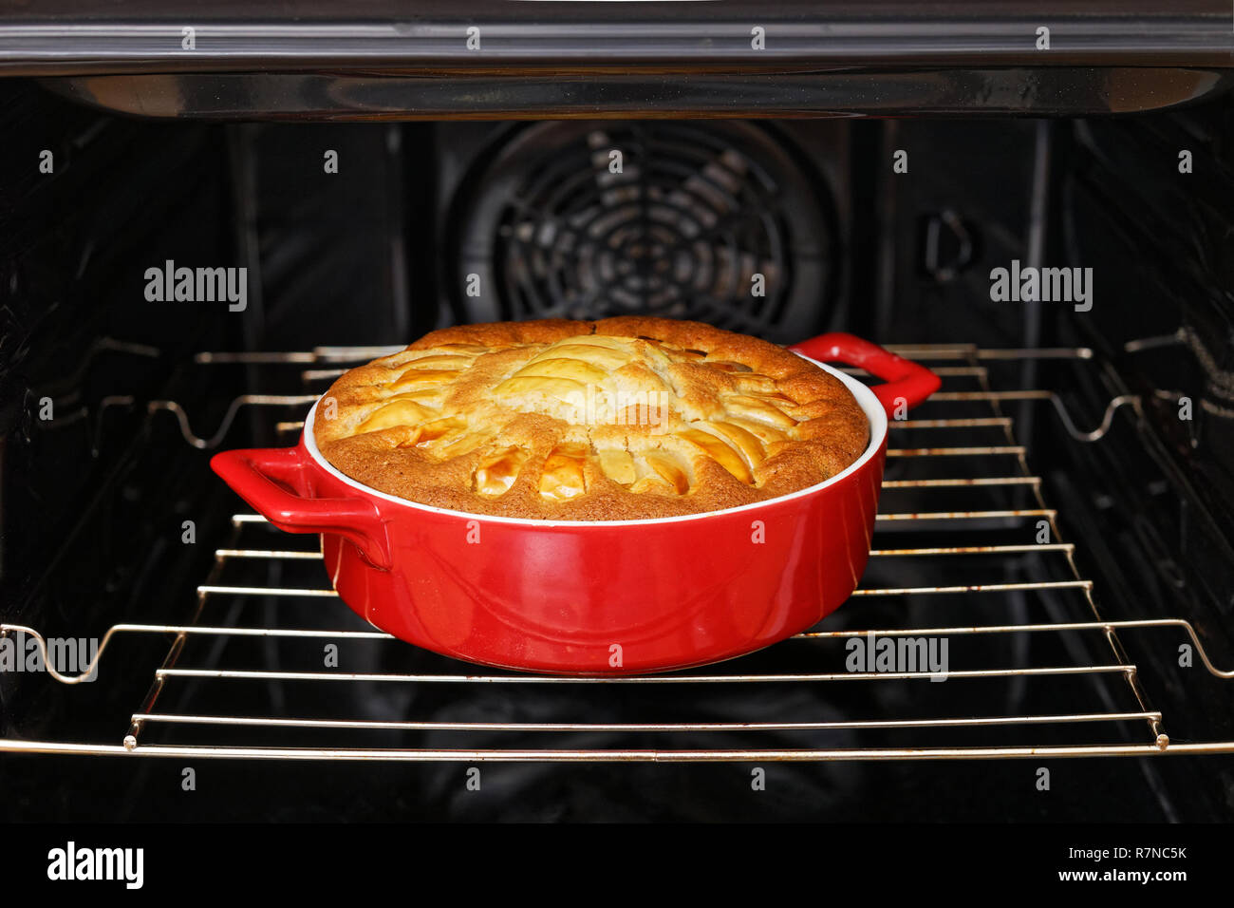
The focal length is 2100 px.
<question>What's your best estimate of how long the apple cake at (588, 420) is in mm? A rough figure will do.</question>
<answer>240mm</answer>
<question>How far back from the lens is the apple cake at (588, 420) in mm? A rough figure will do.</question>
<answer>911mm</answer>
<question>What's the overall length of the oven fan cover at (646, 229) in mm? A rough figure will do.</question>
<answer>199mm</answer>
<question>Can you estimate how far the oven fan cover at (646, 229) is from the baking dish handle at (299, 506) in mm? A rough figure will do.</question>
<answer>321mm</answer>
